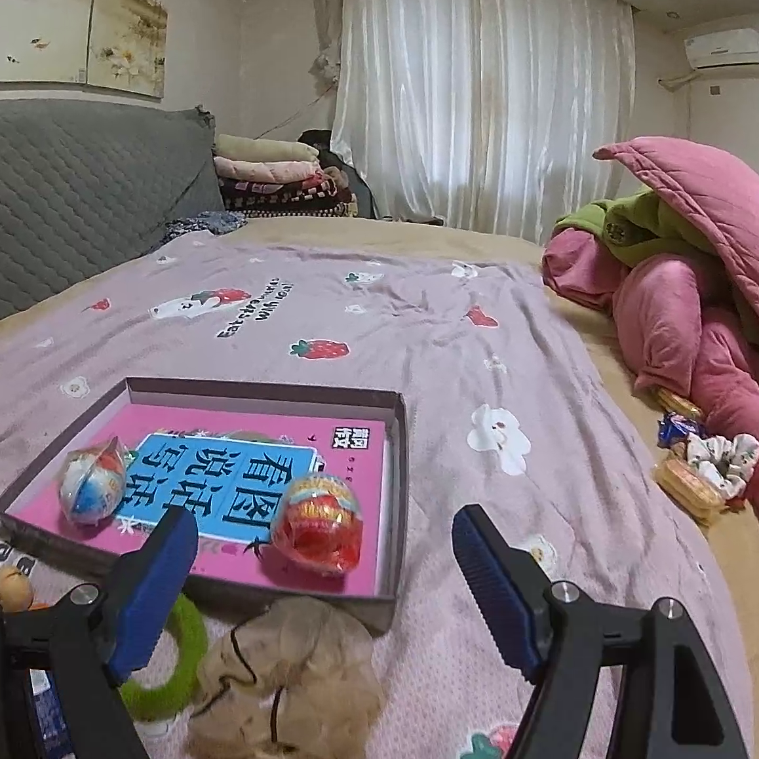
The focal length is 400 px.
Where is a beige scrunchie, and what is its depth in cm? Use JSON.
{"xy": [293, 680], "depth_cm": 14.3}
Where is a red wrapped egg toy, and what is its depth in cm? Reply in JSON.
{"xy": [321, 522], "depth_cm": 21.5}
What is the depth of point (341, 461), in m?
0.335
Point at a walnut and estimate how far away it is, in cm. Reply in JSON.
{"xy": [12, 589], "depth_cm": 18.4}
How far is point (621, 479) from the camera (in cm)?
29.1
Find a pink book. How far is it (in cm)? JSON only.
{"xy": [351, 449], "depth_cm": 34.6}
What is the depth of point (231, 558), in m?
0.245
